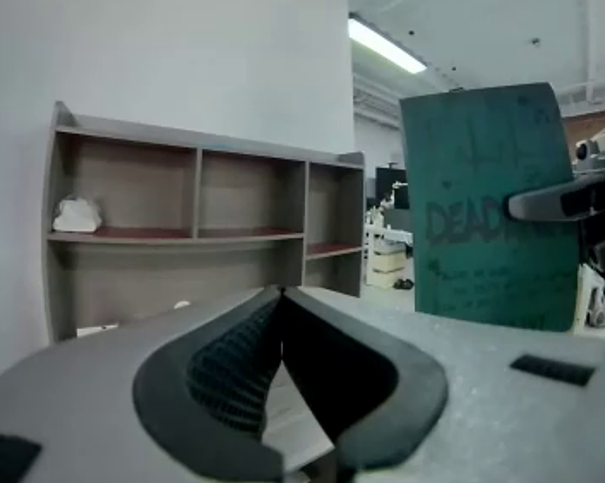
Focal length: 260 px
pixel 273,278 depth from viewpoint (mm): 864
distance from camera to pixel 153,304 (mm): 645
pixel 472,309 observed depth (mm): 240
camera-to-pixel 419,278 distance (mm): 255
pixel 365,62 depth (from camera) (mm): 2760
